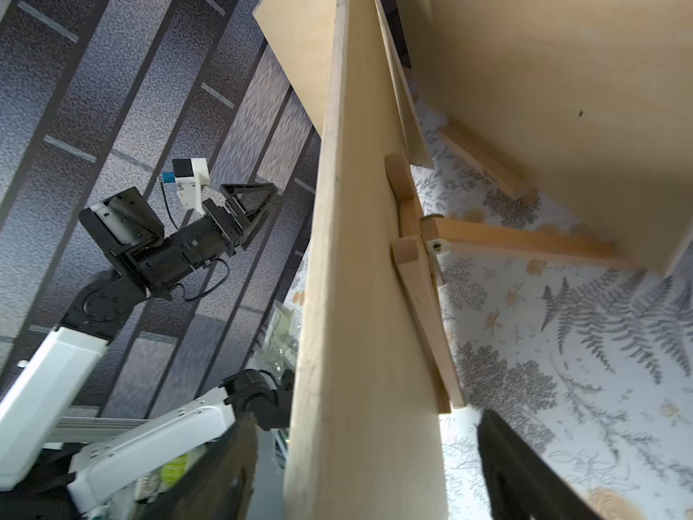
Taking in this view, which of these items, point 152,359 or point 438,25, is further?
point 152,359

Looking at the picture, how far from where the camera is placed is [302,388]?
6.8 cm

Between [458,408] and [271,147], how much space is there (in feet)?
2.259

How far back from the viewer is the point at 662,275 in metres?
0.211

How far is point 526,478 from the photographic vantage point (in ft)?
0.220

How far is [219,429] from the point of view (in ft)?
1.567

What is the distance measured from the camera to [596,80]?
0.630ft

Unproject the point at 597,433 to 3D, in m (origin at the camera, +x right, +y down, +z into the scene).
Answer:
(0.225, 0.145, 0.245)

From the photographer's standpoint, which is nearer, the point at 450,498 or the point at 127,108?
the point at 450,498

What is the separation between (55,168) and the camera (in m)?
0.567

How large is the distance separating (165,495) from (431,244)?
17.8 cm

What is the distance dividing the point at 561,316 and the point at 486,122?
227mm

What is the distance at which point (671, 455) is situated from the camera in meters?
0.209

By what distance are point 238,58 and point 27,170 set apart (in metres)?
0.442

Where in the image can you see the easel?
[423, 316]

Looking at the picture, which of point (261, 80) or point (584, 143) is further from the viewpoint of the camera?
point (261, 80)

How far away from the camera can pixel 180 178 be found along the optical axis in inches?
17.41

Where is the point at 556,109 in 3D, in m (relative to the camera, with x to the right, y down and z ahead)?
(0.178, -0.119, 0.237)
